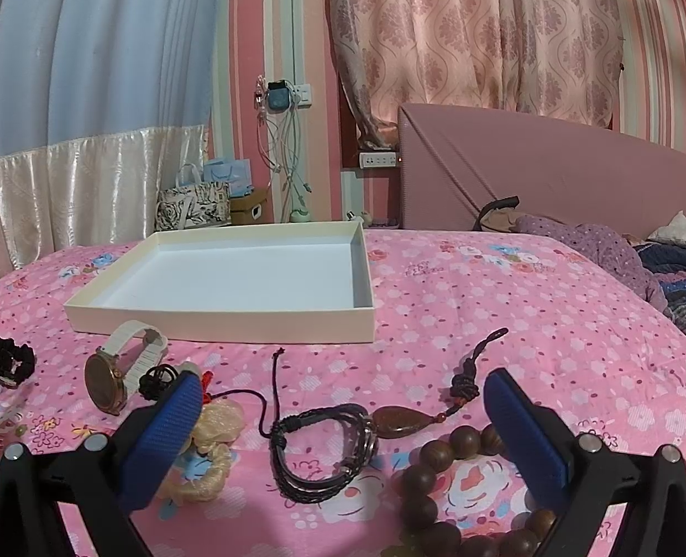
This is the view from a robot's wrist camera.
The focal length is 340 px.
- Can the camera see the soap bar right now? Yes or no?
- no
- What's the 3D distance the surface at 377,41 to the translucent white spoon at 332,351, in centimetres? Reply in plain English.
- This image doesn't seem to have a translucent white spoon in it.
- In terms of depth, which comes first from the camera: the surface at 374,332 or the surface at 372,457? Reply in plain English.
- The surface at 372,457, I think.
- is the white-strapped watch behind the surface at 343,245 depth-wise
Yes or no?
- no
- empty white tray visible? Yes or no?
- yes
